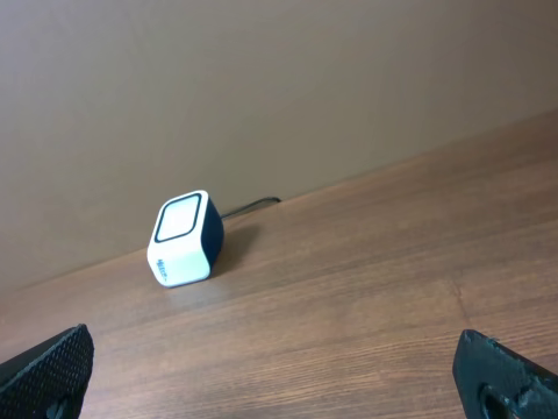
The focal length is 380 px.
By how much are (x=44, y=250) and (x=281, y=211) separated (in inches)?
19.33

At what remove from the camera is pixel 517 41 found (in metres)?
0.506

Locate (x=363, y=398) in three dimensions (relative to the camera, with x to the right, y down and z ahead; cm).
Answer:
(6.2, 13.9, 27.7)

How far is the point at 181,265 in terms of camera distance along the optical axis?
514 millimetres

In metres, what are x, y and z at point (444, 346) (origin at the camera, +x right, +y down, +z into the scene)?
(0.127, 0.104, 0.289)

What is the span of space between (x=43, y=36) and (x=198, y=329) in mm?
479

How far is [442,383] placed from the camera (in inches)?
10.40

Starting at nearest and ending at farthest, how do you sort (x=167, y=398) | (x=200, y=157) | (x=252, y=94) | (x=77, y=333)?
(x=77, y=333) → (x=167, y=398) → (x=252, y=94) → (x=200, y=157)

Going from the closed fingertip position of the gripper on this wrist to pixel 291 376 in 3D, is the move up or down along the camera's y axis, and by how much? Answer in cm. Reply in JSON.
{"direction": "down", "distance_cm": 10.7}

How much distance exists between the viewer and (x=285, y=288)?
432 millimetres

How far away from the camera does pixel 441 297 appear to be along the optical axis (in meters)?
0.331

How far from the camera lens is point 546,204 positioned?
14.94 inches

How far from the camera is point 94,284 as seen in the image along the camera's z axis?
2.163 feet

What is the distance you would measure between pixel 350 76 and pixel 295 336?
1.225 feet

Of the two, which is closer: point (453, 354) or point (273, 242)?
point (453, 354)

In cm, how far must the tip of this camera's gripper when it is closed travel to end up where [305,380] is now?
24.3

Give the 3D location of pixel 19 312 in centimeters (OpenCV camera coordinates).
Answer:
(-48.1, 19.1, 68.6)

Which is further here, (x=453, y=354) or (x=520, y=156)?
(x=520, y=156)

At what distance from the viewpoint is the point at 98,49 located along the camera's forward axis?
54.6 cm

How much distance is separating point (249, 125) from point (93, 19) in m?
0.265

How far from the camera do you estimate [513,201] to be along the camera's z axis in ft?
1.324

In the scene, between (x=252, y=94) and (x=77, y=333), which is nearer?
(x=77, y=333)

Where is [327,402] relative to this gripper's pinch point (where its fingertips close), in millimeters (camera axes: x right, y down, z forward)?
(38, 111, 191)

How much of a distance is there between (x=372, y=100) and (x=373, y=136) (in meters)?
0.056

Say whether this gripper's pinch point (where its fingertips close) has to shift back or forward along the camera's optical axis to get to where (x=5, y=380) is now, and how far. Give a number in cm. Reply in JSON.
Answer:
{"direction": "back", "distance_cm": 3.0}

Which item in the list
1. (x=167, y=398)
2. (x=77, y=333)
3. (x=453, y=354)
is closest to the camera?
(x=77, y=333)

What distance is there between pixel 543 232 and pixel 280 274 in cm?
27.3
